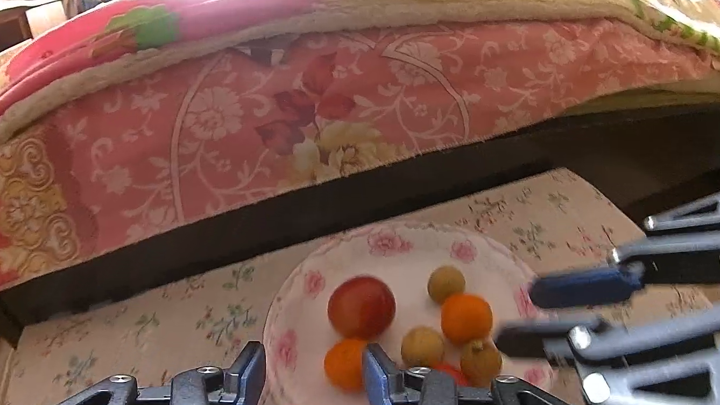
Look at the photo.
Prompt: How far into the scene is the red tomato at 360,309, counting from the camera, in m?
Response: I'd estimate 0.234 m.

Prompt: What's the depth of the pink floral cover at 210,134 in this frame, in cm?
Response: It's roughly 28.2 cm from the lens.

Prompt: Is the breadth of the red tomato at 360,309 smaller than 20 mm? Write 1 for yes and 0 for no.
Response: 0

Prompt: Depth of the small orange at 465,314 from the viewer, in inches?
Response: About 9.1 in from the camera.

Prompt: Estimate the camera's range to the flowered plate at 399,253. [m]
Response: It's 0.294 m away.

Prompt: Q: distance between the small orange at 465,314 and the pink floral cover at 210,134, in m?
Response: I get 0.216 m.

